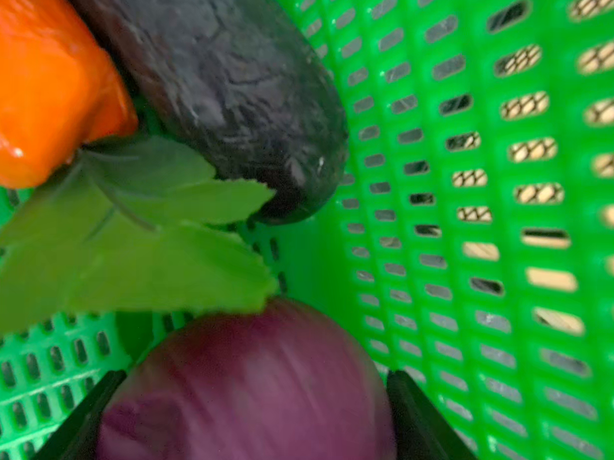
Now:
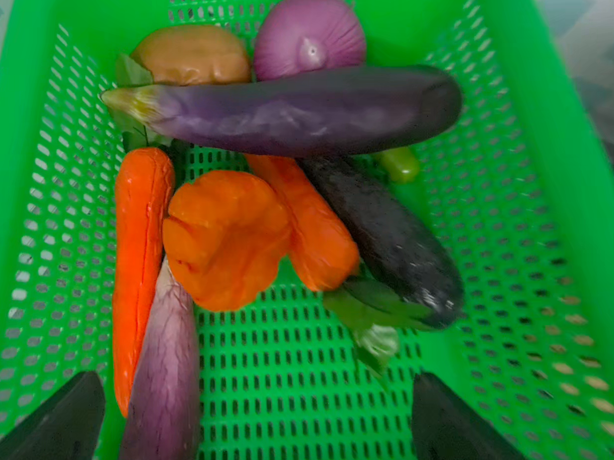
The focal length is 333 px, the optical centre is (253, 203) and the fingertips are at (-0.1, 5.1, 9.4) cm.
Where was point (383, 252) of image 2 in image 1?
[163, 64]
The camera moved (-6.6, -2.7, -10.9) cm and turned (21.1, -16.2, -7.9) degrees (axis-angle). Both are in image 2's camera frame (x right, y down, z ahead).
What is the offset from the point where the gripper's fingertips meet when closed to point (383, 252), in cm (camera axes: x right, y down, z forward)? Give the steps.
Match in image 1: (163, 64)
Lens distortion: small
Without the rotation = (163, 64) rotated by (-21.1, 16.2, 7.9) degrees = (273, 193)
Shift in x = 273 - 383 = -110 px
Pixels from centre = 273 - 253 = 20 px
Depth = (focal length · move right - pixels from centre · move ahead) / shift = (333 · (-6.6) - 20 · (-10.9)) / (-110) = (-2197.8 - (-218)) / (-110) = -1979.8 / (-110) = 18.0 cm
Right of the camera ≈ 7.0 cm
Down from the camera ≈ 2.5 cm
From the fingertips = (right, down, depth) - fingertips = (7.0, 2.5, 18.0) - (-0.1, 5.1, 9.4) = (7.1, -2.6, 8.6) cm
Is that point where the fingertips would close? no
